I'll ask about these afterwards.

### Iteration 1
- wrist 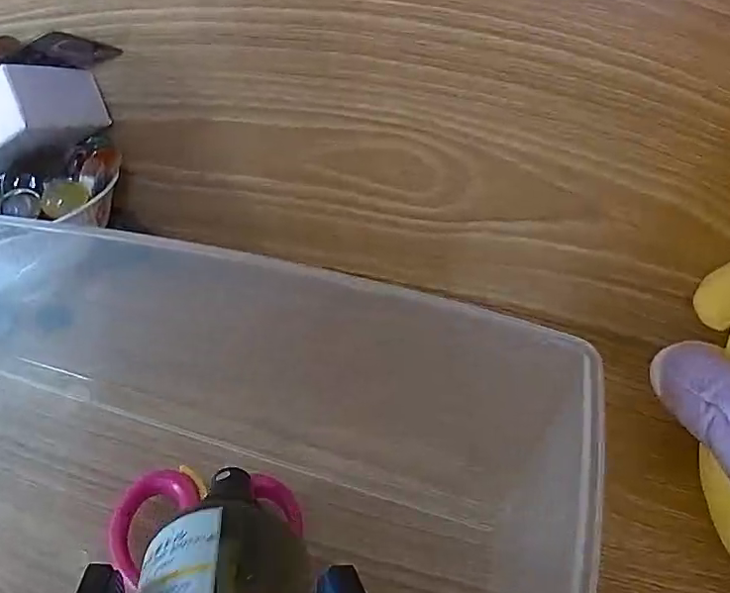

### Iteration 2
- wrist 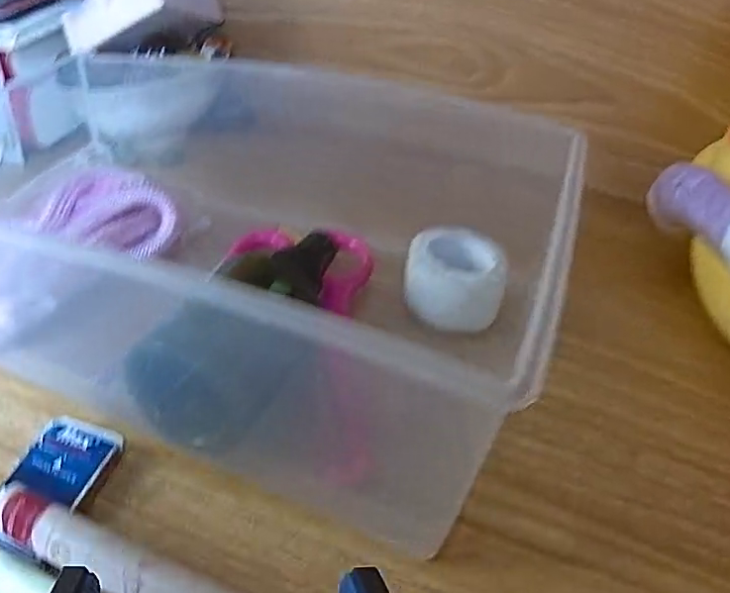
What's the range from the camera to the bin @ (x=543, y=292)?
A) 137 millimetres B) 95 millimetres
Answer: A
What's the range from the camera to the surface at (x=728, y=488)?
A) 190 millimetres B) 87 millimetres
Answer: A
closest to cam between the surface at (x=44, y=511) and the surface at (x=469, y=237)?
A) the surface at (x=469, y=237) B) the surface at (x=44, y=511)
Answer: B
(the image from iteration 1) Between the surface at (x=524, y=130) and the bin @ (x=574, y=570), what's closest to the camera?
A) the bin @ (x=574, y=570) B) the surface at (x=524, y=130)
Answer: A
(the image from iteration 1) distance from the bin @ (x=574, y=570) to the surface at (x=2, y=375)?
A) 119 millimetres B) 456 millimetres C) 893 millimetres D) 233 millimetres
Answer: D
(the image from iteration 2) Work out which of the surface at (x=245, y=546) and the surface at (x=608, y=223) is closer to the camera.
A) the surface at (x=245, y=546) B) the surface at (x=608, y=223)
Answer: A
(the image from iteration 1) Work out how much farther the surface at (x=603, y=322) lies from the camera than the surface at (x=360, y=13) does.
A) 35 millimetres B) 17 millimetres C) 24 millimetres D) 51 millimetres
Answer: D
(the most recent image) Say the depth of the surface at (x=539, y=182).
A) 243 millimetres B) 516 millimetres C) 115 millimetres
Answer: A
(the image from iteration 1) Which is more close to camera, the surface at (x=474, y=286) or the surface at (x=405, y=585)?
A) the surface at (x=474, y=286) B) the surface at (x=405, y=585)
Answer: B
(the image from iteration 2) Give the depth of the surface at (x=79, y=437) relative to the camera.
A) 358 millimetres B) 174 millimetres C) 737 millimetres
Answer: B
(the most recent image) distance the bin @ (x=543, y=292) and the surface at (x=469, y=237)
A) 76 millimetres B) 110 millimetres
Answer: B
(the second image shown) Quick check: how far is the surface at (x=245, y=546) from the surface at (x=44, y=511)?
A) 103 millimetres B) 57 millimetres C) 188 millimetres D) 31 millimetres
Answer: B
